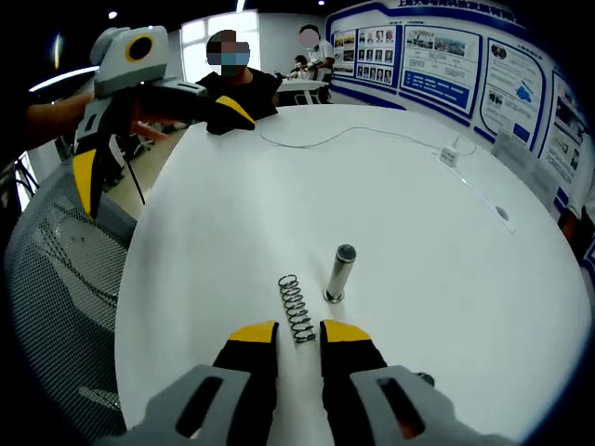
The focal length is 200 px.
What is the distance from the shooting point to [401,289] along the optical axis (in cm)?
14.8

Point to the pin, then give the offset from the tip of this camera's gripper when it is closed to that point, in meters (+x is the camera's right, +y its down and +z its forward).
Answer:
[338, 272], offset (0.019, -0.036, -0.012)

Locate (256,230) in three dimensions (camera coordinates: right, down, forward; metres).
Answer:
(-0.045, 0.001, 0.196)

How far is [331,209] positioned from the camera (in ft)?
0.71

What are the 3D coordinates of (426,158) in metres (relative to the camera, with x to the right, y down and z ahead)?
(0.267, -0.153, 0.336)

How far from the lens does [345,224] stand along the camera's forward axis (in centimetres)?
20.2

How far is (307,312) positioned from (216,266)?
92 mm

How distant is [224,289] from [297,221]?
10.0 centimetres

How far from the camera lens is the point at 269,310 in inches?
5.50

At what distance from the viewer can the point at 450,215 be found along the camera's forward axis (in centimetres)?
21.4

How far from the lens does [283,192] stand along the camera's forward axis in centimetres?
24.1

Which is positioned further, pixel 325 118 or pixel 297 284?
pixel 325 118

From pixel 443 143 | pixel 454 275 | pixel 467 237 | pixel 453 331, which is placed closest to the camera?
pixel 453 331

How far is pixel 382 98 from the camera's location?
7.739 ft

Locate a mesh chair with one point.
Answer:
(55, 306)

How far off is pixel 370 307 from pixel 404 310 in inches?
1.22

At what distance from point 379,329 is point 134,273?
9.67 inches

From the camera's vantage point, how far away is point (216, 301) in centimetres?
14.3
